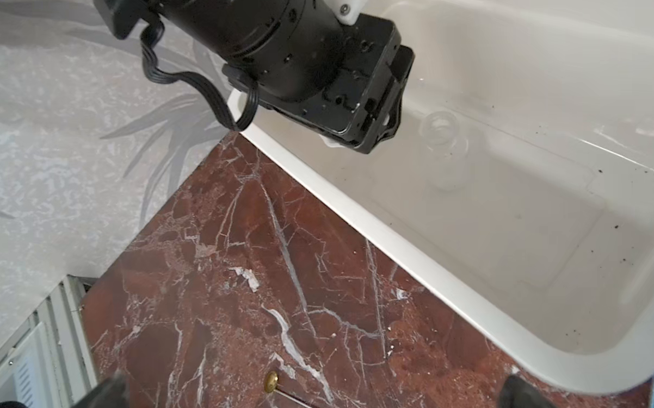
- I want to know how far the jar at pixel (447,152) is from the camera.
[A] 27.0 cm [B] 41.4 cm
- B
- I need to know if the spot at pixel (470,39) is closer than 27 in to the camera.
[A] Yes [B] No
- A
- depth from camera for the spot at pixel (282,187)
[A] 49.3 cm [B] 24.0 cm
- A
